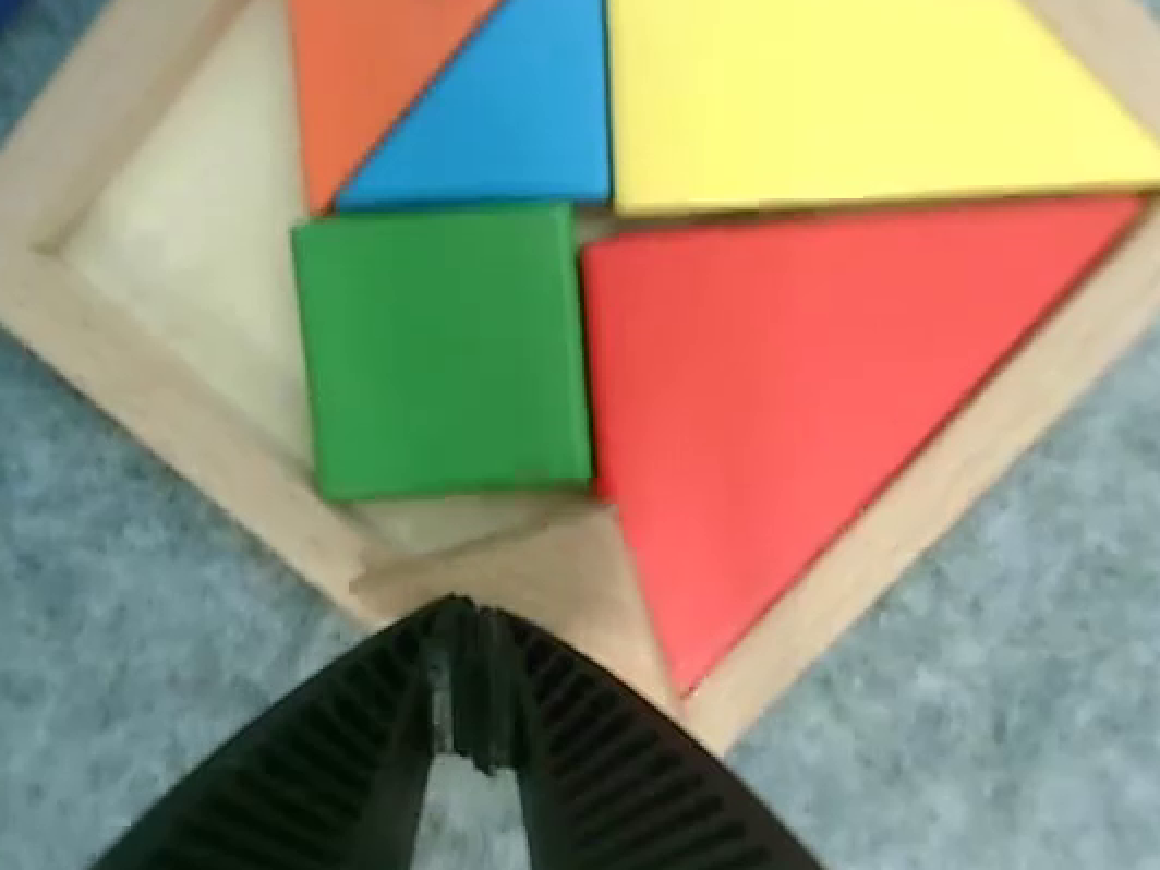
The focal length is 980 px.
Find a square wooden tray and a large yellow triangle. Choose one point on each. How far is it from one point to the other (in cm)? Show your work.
Square wooden tray: at (25, 278), depth ≈ 12.6 cm
Large yellow triangle: at (844, 49), depth ≈ 11.7 cm
Difference across the image ≈ 10.5 cm
Depth difference = 12.6 - 11.7 = 0.9 cm
Straight-line distance = √(difference across the image² + depth difference²) = √(10.5² + 0.9²) = 10.5 cm
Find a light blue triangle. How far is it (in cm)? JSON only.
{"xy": [504, 118], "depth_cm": 11.9}
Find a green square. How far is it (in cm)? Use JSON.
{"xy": [445, 345], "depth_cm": 12.4}
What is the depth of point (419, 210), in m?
0.123
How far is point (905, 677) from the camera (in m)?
0.141
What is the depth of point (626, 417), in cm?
12.5
